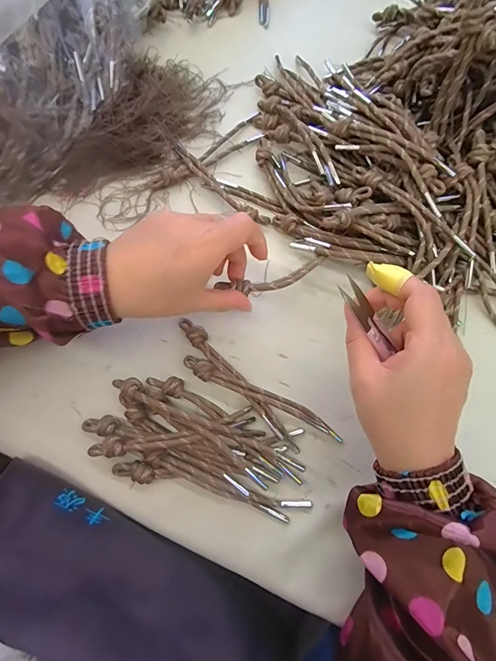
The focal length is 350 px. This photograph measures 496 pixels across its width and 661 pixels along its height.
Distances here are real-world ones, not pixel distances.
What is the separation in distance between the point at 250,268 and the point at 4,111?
23.8cm

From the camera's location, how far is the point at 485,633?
20.0 cm

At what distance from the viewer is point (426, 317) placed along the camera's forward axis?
0.20m

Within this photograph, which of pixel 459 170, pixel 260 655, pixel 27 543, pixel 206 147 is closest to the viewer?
pixel 27 543

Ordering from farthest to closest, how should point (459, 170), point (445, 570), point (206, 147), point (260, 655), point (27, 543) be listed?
point (206, 147) → point (459, 170) → point (260, 655) → point (27, 543) → point (445, 570)

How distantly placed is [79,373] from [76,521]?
4.55 inches

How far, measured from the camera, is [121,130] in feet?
1.12

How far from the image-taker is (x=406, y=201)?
307mm

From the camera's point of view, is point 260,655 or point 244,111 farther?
point 244,111

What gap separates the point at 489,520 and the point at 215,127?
1.353 feet

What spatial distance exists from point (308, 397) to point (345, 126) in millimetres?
257

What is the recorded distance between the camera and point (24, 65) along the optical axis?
1.002ft

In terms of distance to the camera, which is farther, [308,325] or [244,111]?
[244,111]

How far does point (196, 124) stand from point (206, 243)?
8.77 inches

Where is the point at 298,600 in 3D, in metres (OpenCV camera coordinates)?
(0.037, 0.195, 0.253)

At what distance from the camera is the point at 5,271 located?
20.5 centimetres

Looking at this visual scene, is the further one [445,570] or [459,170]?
[459,170]

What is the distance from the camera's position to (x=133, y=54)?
1.256 ft

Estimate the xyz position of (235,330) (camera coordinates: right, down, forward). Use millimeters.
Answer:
(-11, 0, 315)

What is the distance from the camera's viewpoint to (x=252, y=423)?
0.29 meters

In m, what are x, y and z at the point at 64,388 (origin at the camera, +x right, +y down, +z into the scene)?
(-0.155, 0.050, 0.297)

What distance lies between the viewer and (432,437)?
209 mm

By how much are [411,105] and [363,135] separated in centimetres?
10.4
